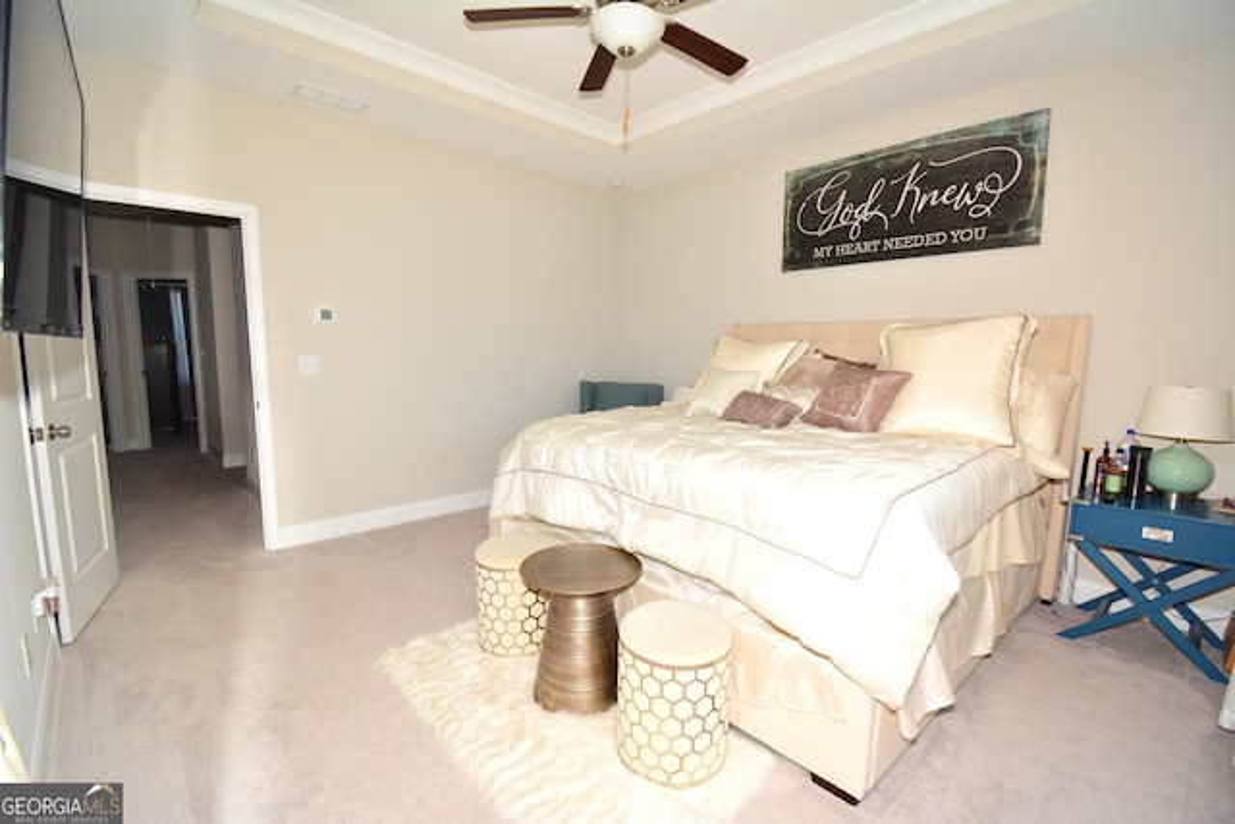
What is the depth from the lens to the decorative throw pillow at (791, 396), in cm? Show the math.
Edges: (767, 384), (811, 407)
True size parallel to the image plane ≈ 27.1 cm
Size in pixels = sqrt((811 - 767)^2 + (407 - 384)^2) = 50 px
Focal length ≈ 560 px
Distance = focal length * true size / size in pixels = 560 * 27.1 / 50 = 303.5 cm
